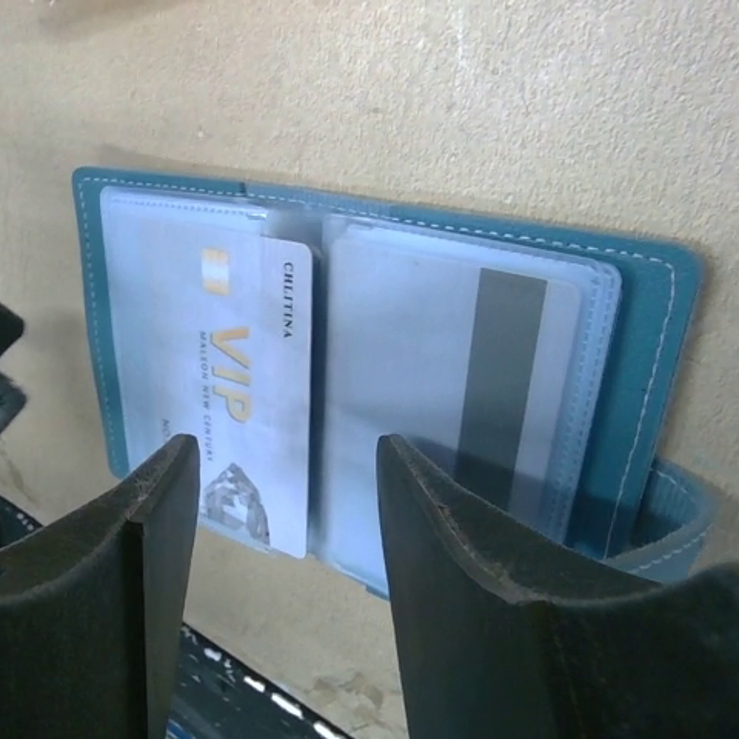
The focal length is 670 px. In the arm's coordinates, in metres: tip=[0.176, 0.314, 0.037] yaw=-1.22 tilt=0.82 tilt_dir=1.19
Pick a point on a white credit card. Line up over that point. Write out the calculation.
White credit card: pixel (211, 284)
Where the gripper would land: (343, 415)
Error right in the image ≈ -0.037 m
Error up in the image ≈ 0.029 m
Image right, in the arm's axes = (cos(yaw), sin(yaw)) = (cos(-1.22), sin(-1.22)) = (0.344, -0.939)
Image up, in the arm's axes = (-sin(yaw), cos(yaw)) = (0.939, 0.344)
Move = error right * image right + error up * image up = -0.037 * (0.344, -0.939) + 0.029 * (0.939, 0.344) = (0.015, 0.045) m
New position = tip + move = (0.176, 0.314) + (0.015, 0.045) = (0.191, 0.359) m
Distance to move = sqrt(0.015^2 + 0.045^2) = 0.047 m
Already lined up (within 0.02 m)? 0.047 >= 0.02, so no
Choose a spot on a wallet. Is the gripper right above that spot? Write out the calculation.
Wallet: pixel (316, 322)
Where the gripper would land: (343, 415)
Error right in the image ≈ -0.008 m
Error up in the image ≈ 0.023 m
Image right, in the arm's axes = (cos(yaw), sin(yaw)) = (cos(-1.22), sin(-1.22)) = (0.344, -0.939)
Image up, in the arm's axes = (-sin(yaw), cos(yaw)) = (0.939, 0.344)
Move = error right * image right + error up * image up = -0.008 * (0.344, -0.939) + 0.023 * (0.939, 0.344) = (0.019, 0.015) m
New position = tip + move = (0.176, 0.314) + (0.019, 0.015) = (0.195, 0.329) m
Distance to move = sqrt(0.019^2 + 0.015^2) = 0.024 m
Lined up (within 0.02 m)? 0.024 >= 0.02, so no
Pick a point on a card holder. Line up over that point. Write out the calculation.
Card holder: pixel (628, 277)
Where the gripper would land: (343, 415)
Error right in the image ≈ 0.058 m
Error up in the image ≈ 0.043 m
Image right, in the arm's axes = (cos(yaw), sin(yaw)) = (cos(-1.22), sin(-1.22)) = (0.344, -0.939)
Image up, in the arm's axes = (-sin(yaw), cos(yaw)) = (0.939, 0.344)
Move = error right * image right + error up * image up = 0.058 * (0.344, -0.939) + 0.043 * (0.939, 0.344) = (0.060, -0.040) m
New position = tip + move = (0.176, 0.314) + (0.060, -0.040) = (0.236, 0.274) m
Distance to move = sqrt(0.060^2 + (-0.040)^2) = 0.072 m
Already lined up (within 0.02 m)? 0.072 >= 0.02, so no
